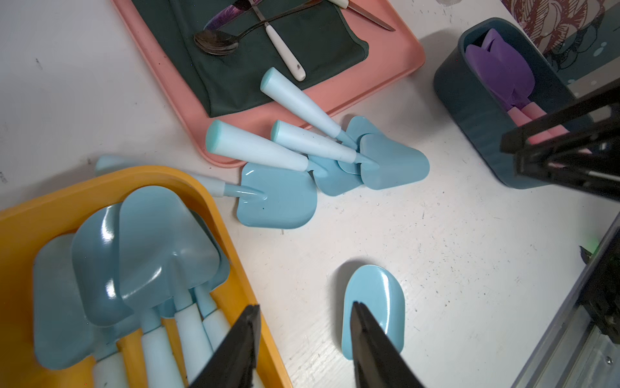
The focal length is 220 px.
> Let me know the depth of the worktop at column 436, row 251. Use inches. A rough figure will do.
11 in, roughly.
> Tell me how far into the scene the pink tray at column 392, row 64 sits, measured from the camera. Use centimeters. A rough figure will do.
I'd say 35 cm.
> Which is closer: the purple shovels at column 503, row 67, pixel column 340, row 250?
Pixel column 340, row 250 sits closer.
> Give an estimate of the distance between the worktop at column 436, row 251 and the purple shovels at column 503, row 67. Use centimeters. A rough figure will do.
It comes to 30 cm.
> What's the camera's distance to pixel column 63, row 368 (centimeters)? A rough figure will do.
Roughly 16 cm from the viewpoint.
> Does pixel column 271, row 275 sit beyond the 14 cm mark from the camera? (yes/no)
Yes
